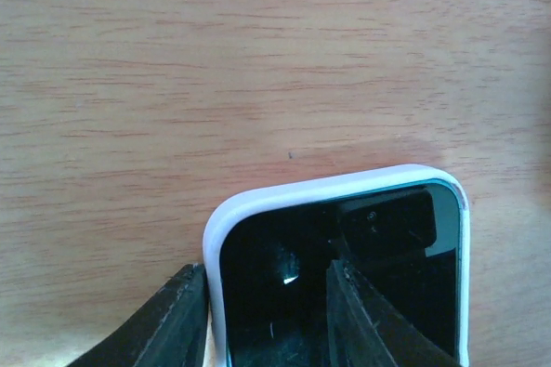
> Does a leftward nudge carry the phone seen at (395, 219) toward the centre or away from the centre of the image?
Toward the centre
> To reach the phone from the image centre, should the gripper move towards or away from the image's left edge?
Away from
